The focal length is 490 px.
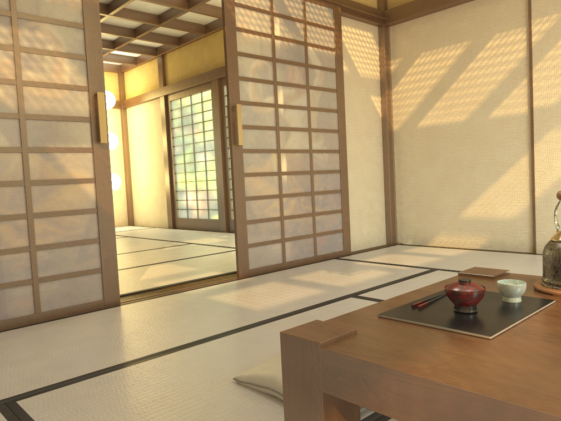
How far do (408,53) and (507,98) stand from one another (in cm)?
113

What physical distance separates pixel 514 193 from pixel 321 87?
6.24 feet

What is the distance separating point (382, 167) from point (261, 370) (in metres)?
3.71

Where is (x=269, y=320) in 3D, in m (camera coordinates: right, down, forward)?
(-0.06, 0.56, 2.52)

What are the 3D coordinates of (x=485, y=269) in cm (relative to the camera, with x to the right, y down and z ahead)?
(75, 21, 179)

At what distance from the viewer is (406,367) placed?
945mm

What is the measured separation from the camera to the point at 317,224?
428cm

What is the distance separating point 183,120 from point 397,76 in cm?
406

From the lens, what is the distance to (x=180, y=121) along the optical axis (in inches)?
316

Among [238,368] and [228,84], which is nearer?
[238,368]

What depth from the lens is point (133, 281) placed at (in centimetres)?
378

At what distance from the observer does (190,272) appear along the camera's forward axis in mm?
4015

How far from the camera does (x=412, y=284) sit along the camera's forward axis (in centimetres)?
318

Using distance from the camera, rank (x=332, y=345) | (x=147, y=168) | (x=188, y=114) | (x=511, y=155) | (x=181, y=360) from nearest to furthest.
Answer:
(x=332, y=345) → (x=181, y=360) → (x=511, y=155) → (x=188, y=114) → (x=147, y=168)

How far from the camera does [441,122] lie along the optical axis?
15.4 ft

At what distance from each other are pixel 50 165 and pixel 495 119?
3.58 meters

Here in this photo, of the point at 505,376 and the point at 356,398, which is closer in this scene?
the point at 505,376

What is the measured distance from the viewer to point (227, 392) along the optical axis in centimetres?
167

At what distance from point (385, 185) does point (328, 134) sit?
3.51 ft

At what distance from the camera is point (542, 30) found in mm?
3972

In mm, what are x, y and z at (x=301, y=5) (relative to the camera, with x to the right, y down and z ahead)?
(177, -1712, 4124)

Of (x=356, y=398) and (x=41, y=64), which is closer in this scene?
(x=356, y=398)

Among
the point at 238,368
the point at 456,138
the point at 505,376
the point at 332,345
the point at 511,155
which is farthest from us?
the point at 456,138
